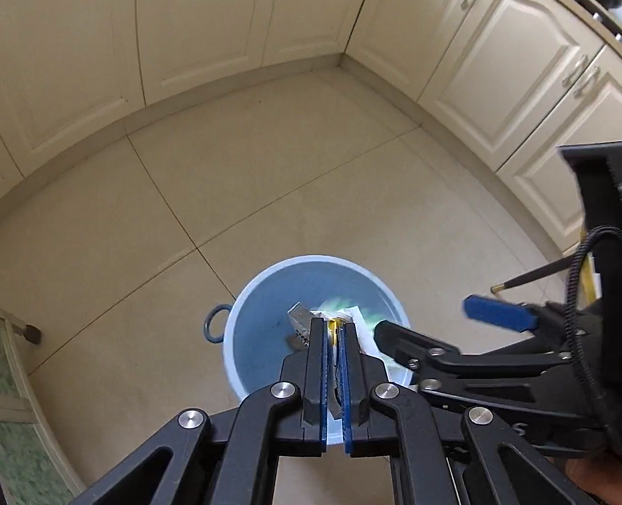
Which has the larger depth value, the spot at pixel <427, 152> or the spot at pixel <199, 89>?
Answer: I'd go with the spot at pixel <427, 152>.
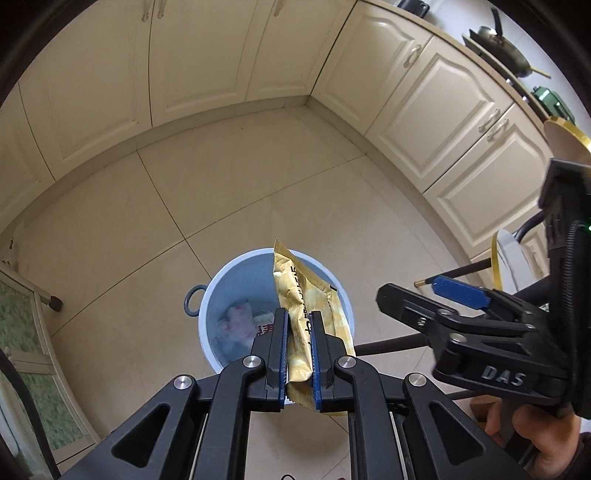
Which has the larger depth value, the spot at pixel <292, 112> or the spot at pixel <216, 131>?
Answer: I'd go with the spot at pixel <292, 112>.
